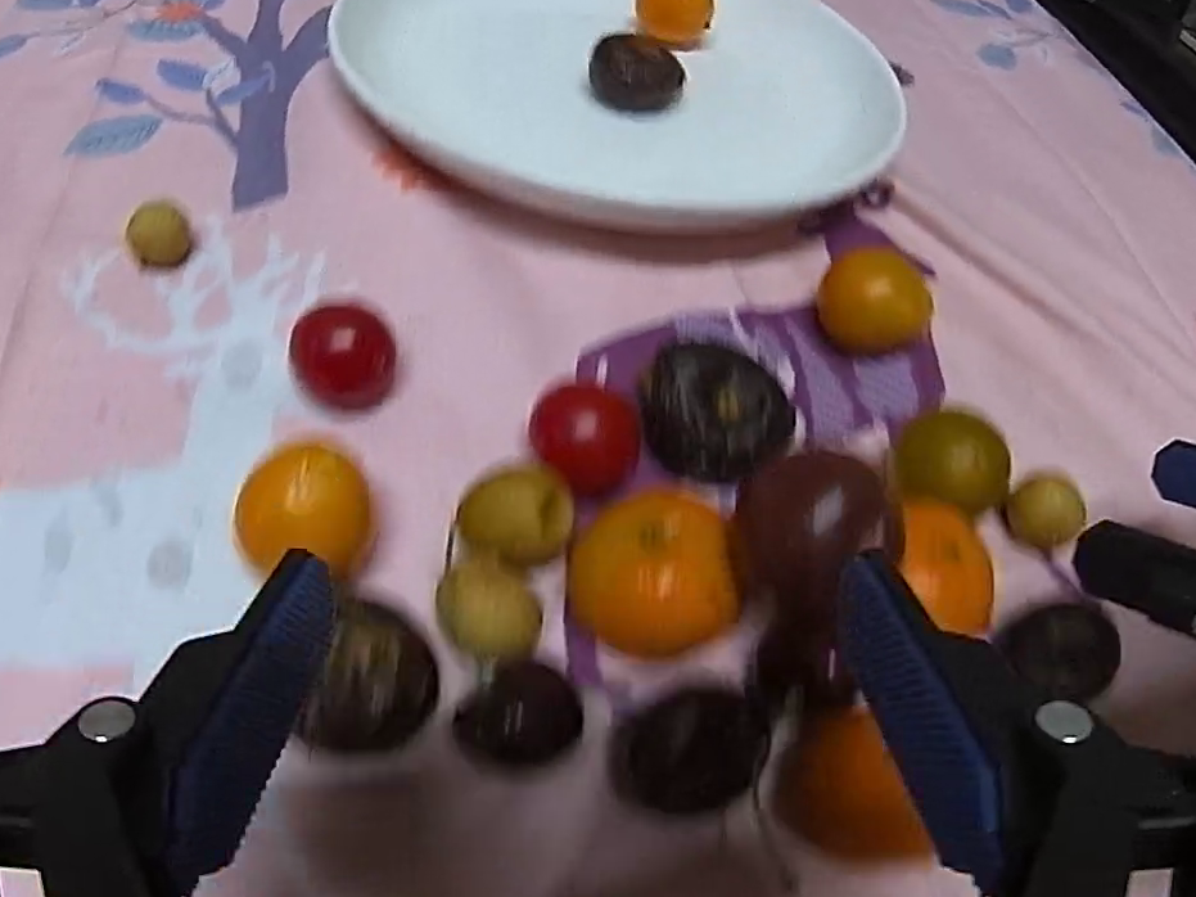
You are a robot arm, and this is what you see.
The physical width of the dark red fruit at pixel (341, 345) comes out to 3.0 centimeters.
The straight-line distance between the dark red fruit at pixel (341, 345) and the dark brown fruit at pixel (720, 414) is 10.5 centimeters.
Between the dark brown fruit at pixel (720, 414) and the small orange fruit at pixel (648, 571), the one more in the foreground is the small orange fruit.
